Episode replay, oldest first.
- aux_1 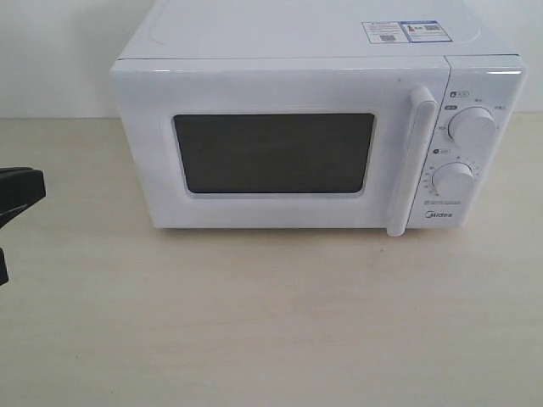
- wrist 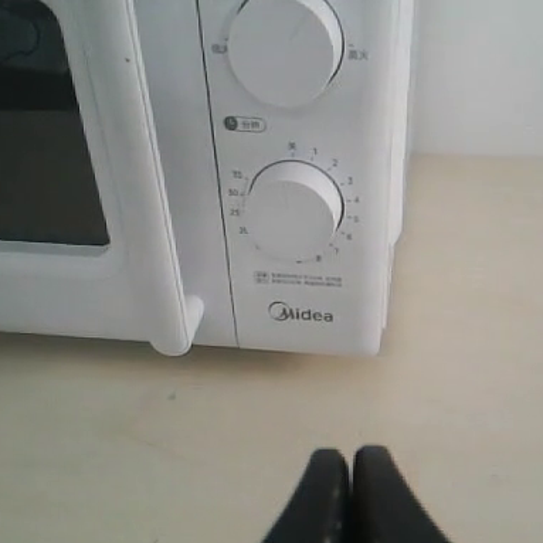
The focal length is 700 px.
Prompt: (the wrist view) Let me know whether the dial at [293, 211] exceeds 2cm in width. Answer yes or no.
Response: Yes

